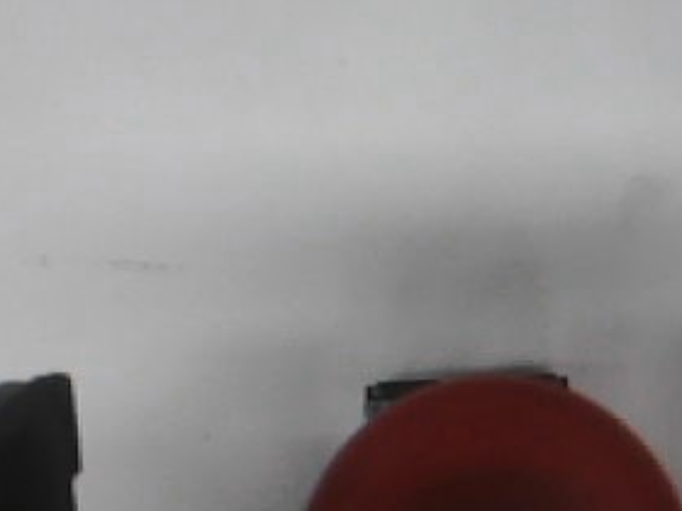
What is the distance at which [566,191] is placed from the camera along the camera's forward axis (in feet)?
0.64

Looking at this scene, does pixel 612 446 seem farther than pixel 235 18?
No

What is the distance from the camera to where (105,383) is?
0.20 m

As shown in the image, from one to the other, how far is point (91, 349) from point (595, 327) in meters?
0.08

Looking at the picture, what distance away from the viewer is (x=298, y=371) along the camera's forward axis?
195mm

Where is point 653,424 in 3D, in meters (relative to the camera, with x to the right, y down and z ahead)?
(0.050, 0.028, 0.191)

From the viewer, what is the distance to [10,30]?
0.665 feet

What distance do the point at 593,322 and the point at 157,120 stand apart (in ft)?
0.26

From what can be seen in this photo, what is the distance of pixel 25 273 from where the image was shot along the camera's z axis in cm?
19.8

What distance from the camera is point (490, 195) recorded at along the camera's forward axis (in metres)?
0.20

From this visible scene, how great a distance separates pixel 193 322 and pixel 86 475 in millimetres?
28

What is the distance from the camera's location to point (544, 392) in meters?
0.12

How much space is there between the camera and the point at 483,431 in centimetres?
11.7

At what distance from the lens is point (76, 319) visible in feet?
0.65

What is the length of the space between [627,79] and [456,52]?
0.096 ft

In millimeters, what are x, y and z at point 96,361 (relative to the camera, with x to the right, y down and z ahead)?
(-38, 16, 196)

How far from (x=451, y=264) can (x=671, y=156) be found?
41mm

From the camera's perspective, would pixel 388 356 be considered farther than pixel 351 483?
Yes

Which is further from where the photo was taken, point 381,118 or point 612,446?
point 381,118

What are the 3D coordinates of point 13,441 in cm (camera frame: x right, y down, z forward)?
(-2.4, 1.4, 9.6)

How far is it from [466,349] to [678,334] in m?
0.04
